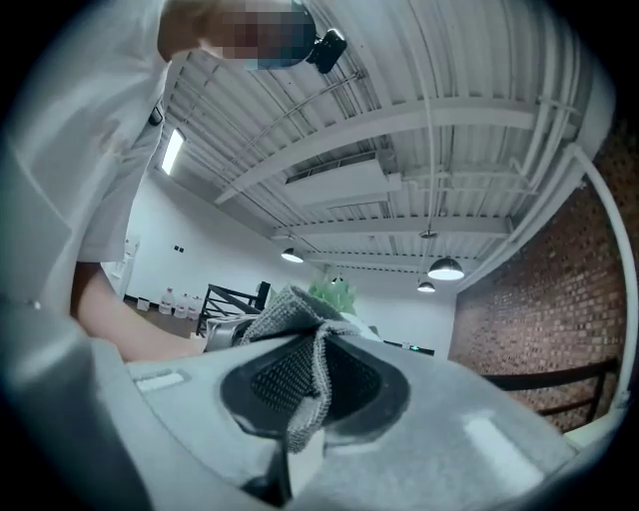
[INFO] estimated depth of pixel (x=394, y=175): 154 cm.
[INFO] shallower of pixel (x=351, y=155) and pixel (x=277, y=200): Pixel (x=351, y=155).
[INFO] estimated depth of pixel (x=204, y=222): 294 cm.
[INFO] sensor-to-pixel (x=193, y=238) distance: 277 cm.
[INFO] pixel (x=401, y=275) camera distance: 433 cm.
